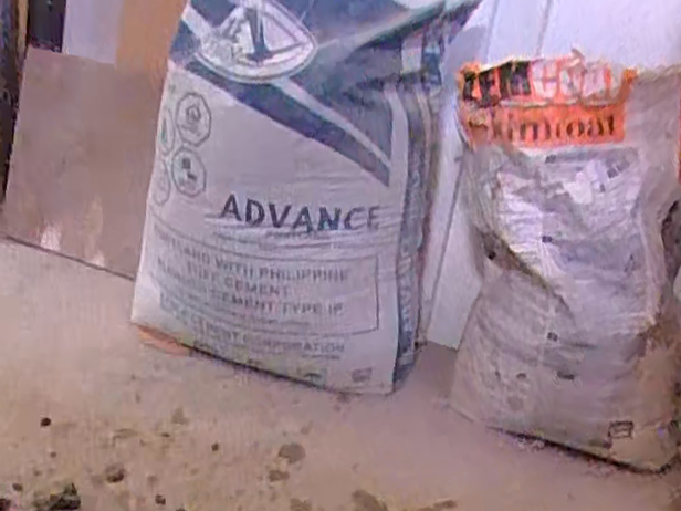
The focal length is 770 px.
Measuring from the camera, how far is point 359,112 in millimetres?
769

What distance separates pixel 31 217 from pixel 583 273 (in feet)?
2.894

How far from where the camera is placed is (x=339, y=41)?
74.7 centimetres

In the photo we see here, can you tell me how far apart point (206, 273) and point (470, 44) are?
0.409 m

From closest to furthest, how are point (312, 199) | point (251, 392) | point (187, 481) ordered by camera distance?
point (187, 481) → point (312, 199) → point (251, 392)

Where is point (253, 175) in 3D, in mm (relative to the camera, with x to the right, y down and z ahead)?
(-90, -83, 798)

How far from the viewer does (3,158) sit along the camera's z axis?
3.561ft

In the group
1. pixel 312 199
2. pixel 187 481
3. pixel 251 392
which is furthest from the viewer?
pixel 251 392

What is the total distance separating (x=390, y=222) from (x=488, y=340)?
169mm

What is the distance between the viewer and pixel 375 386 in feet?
2.979

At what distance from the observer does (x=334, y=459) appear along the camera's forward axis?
0.802 metres

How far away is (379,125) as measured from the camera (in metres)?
0.797

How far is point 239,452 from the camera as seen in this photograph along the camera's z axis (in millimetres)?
785

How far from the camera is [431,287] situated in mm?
982

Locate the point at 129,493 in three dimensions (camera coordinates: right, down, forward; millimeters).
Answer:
(-199, 225, 725)

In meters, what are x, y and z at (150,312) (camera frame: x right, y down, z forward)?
(-0.237, 0.071, 0.961)

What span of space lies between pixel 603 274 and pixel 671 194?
104mm

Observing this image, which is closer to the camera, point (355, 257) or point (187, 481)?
point (187, 481)

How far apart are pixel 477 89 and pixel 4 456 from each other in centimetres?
57.8

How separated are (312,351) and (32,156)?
1.757 feet

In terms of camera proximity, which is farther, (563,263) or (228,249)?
(228,249)

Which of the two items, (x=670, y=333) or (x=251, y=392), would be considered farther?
(x=251, y=392)

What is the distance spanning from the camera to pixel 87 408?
0.870 meters
